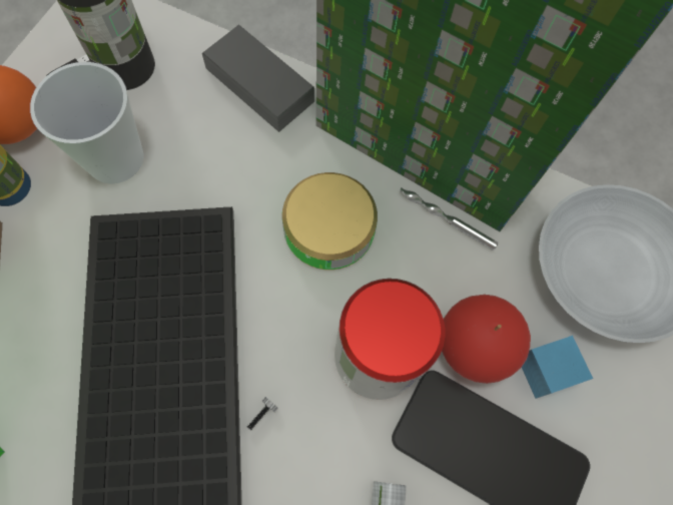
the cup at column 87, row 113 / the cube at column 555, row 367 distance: 18.4 inches
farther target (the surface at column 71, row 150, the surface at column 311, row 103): the surface at column 311, row 103
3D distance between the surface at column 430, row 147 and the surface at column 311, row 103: 6.0 inches
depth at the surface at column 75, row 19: 19.9 inches
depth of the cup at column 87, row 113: 21.3 inches
